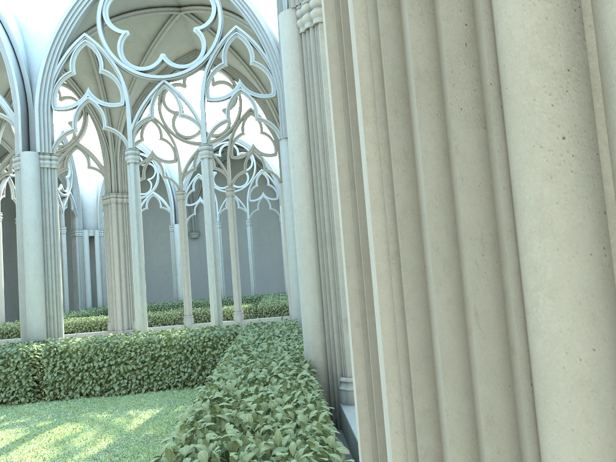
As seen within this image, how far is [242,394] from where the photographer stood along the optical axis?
3597 mm

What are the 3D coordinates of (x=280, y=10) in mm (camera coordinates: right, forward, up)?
(-467, 9109, 3764)

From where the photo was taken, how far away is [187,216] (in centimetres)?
2648

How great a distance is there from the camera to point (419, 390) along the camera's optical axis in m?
0.86

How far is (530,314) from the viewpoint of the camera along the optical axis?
76 cm

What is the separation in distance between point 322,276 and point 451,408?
378 centimetres

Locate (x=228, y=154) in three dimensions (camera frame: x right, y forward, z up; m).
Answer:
(-2.09, 14.10, 2.01)

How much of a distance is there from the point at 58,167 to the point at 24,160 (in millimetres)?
5289

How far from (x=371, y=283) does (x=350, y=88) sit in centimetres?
48

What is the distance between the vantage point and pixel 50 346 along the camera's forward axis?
7.96 metres

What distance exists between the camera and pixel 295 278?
30.2 feet

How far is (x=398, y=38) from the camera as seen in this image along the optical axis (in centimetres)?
91

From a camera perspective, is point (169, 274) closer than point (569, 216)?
No

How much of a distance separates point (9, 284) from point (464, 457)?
26869 mm

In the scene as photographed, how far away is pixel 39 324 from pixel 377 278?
9.18m

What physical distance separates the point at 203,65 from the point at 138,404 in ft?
19.0

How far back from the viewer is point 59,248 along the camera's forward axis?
30.1ft

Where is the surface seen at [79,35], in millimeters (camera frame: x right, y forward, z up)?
(-4310, 10072, 3697)

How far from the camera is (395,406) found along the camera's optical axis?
0.89 meters

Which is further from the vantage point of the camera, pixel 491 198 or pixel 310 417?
pixel 310 417

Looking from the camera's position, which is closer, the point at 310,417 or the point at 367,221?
the point at 367,221

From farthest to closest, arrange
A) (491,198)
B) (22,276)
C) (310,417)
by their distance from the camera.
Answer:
(22,276), (310,417), (491,198)

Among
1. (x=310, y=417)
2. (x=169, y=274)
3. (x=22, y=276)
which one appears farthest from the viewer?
(x=169, y=274)
